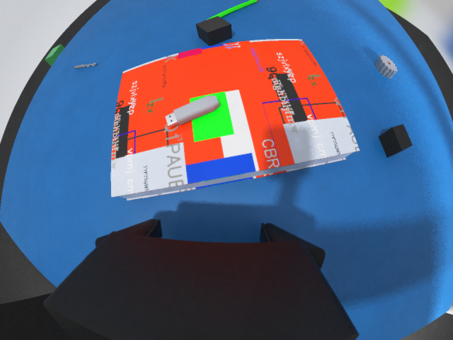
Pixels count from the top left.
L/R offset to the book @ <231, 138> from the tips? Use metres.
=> 0.016 to the right
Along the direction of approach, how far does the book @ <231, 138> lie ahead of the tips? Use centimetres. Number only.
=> 2.3
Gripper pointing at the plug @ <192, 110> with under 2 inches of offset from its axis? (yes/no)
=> no
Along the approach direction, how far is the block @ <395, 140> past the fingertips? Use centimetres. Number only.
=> 1.7
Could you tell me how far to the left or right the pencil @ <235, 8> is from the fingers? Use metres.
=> 0.028 to the right
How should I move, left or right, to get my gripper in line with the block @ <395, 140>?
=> right
